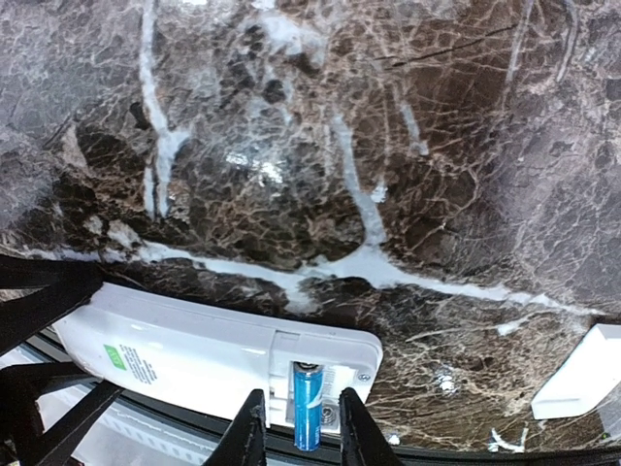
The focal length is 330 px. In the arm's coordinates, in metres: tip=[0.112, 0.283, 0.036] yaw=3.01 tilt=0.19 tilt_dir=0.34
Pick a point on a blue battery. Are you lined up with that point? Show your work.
Blue battery: pixel (307, 374)
Going straight down, the gripper lands at: (307, 376)
Error right in the picture ≈ -0.001 m
Error up in the picture ≈ 0.001 m
Picture right, in the arm's axes = (cos(yaw), sin(yaw)) = (cos(3.01), sin(3.01)) = (-0.991, 0.131)
Picture up, in the arm's axes = (-sin(yaw), cos(yaw)) = (-0.131, -0.991)
Move = error right × picture right + error up × picture up = -0.001 × (-0.991, 0.131) + 0.001 × (-0.131, -0.991) = (0.001, -0.001) m
Target = tip + move = (0.112, 0.283) + (0.001, -0.001) = (0.113, 0.282) m
Distance to move = √(0.001² + (-0.001)²) = 0.001 m
Lined up (within 0.02 m)? 0.001 < 0.02, so yes
